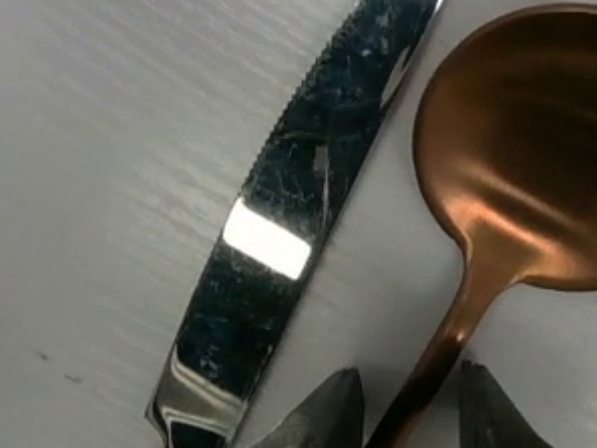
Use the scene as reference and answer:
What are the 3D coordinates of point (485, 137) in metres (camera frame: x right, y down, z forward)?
(0.029, -0.014, 0.123)

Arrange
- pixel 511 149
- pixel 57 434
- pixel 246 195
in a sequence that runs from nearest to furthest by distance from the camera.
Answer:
1. pixel 511 149
2. pixel 246 195
3. pixel 57 434

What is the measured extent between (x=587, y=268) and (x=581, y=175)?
1.5cm

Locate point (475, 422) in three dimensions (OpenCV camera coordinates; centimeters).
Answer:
(2.6, 3.0, 11.5)

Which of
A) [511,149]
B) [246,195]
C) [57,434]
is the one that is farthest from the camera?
[57,434]

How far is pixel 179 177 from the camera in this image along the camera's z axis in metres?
0.146

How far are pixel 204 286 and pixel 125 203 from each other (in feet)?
0.066

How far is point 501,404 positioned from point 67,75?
3.62 inches

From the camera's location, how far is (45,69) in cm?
14.7

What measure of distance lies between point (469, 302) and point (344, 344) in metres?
0.027

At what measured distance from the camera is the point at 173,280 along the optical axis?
0.495 feet

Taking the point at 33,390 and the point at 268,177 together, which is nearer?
the point at 268,177

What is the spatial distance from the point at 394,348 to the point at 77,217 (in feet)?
0.203

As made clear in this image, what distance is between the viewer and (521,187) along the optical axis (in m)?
0.123

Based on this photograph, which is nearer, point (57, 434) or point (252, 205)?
point (252, 205)

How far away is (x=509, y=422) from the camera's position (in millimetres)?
106

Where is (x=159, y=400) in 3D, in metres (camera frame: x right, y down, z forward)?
(-0.026, 0.034, 0.156)

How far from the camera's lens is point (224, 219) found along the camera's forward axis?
14.6cm

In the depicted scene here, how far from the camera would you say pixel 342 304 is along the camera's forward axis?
0.477 feet

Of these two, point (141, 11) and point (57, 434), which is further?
point (57, 434)

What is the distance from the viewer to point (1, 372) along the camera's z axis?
0.536 feet

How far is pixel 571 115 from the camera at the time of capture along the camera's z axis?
0.385ft
